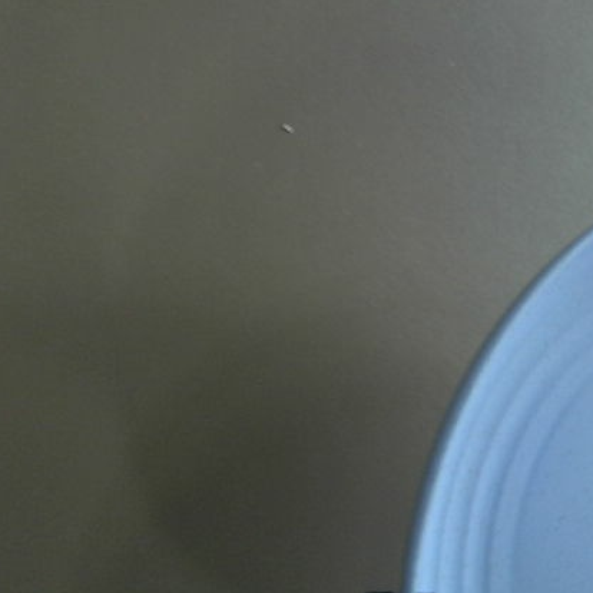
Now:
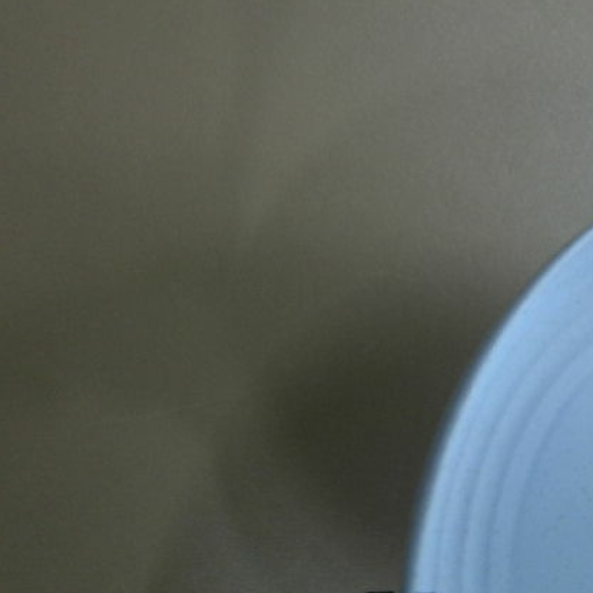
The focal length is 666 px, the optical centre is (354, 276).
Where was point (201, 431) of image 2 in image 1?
out of view
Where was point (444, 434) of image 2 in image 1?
moved
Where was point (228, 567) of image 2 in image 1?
out of view
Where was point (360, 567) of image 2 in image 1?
out of view
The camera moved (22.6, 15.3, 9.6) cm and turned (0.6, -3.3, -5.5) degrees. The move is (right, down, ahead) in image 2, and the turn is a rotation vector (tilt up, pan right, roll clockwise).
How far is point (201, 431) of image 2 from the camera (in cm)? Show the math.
In image 1: out of view, so can't triangulate
Depth by eye ≈ 20.4 cm
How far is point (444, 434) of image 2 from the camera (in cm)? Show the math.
In image 1: it moved, so can't triangulate
Depth by eye ≈ 15.1 cm
